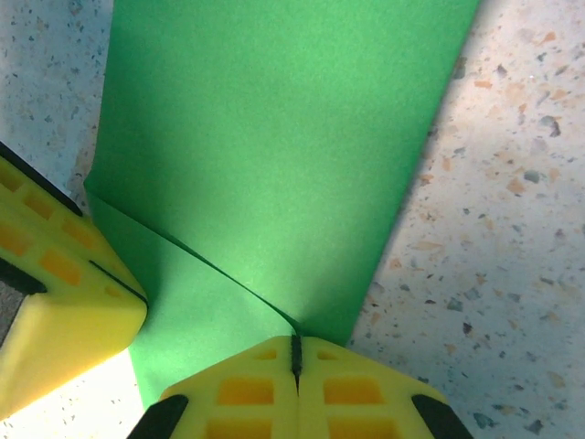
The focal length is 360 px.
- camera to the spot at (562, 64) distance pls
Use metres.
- Roughly 0.071 metres.
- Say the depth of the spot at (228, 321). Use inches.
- The spot at (228, 321) sits about 4.0 inches away.
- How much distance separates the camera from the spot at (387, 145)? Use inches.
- It's roughly 3.3 inches from the lens.
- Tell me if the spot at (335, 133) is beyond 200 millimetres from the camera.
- no
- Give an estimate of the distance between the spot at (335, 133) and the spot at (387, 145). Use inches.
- That's roughly 0.5 inches.
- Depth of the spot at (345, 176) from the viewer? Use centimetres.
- Its depth is about 8.7 centimetres.
